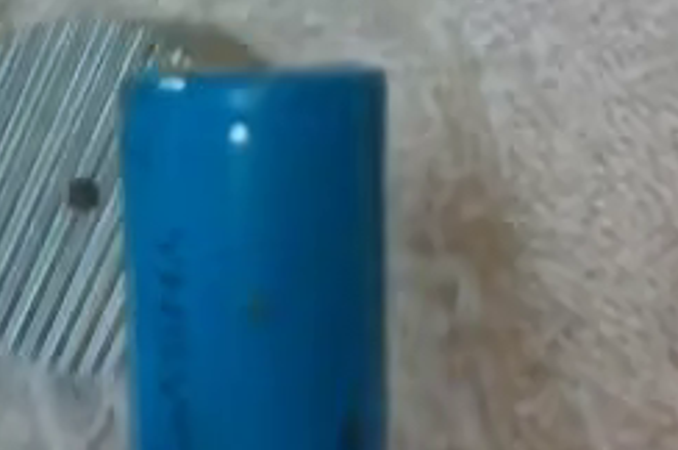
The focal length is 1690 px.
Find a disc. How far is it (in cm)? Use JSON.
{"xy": [34, 226], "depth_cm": 23.0}
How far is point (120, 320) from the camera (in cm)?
22.7
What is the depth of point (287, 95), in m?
0.094
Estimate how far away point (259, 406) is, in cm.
9.5
